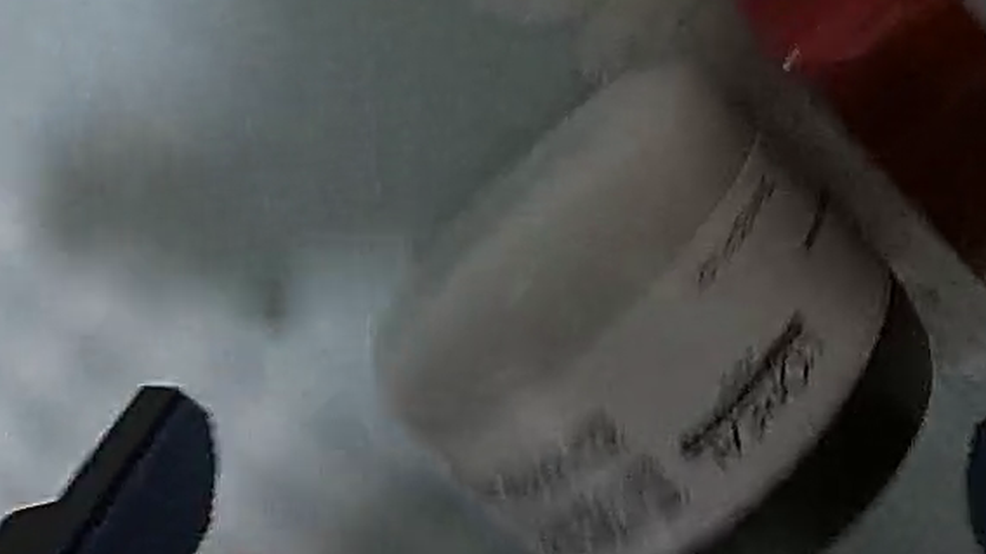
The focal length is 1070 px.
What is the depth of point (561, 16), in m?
0.138
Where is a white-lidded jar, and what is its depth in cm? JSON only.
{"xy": [667, 370], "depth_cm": 10.4}
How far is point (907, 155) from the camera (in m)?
0.100
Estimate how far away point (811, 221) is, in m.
0.113
